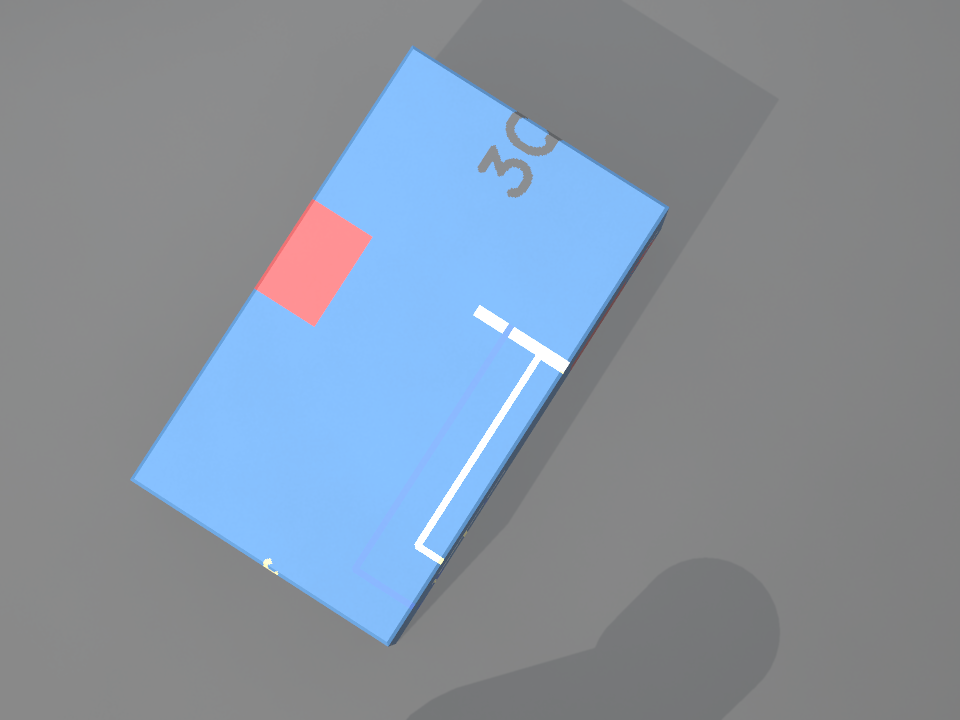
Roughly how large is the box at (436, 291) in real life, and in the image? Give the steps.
True size ≈ 12.0 cm
Endpoints: (261, 564), (542, 127)
Size in the image = √((542 - 261)² + (564 - 127)²) = 520 px
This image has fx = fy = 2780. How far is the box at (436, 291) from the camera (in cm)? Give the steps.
Distance from the camera = focal length · true size / size in the image = 2780 · 12.0 / 520 = 64.2 cm
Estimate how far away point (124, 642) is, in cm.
68.1
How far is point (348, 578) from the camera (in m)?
0.639
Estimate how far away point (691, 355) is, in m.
0.685
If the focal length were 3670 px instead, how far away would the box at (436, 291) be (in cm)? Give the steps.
Distance from the camera = focal length · true size / size in the image = 3670 · 12.0 / 520 = 84.7 cm
